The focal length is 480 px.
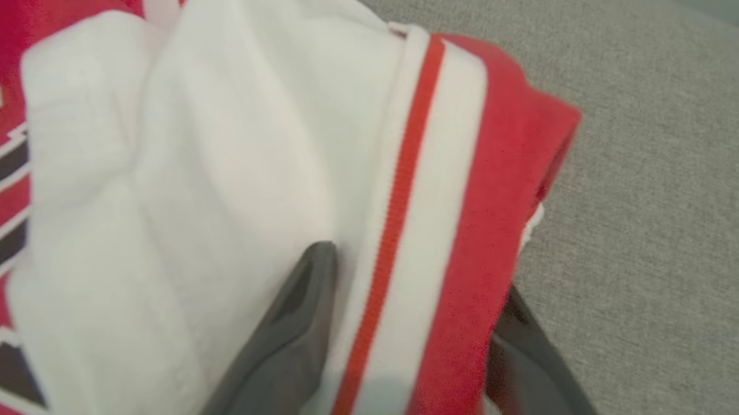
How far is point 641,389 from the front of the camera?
135 mm

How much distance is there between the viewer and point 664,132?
0.179 m

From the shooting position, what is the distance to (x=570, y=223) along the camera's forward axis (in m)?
0.156

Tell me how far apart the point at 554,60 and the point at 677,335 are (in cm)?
11.0

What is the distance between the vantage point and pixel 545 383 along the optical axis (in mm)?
73

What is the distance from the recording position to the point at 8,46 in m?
0.118

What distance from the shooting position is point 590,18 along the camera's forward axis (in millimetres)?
204

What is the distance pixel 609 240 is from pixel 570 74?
0.070 m

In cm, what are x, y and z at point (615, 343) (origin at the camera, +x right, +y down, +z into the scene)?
(7.5, 4.1, 14.0)

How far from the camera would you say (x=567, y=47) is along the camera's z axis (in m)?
0.193

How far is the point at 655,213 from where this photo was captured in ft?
0.531

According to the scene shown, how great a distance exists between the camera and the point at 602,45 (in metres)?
0.197

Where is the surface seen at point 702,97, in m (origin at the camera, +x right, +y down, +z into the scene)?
(0.136, -0.045, 0.190)

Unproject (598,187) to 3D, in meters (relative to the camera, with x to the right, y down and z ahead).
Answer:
(0.080, -0.007, 0.164)
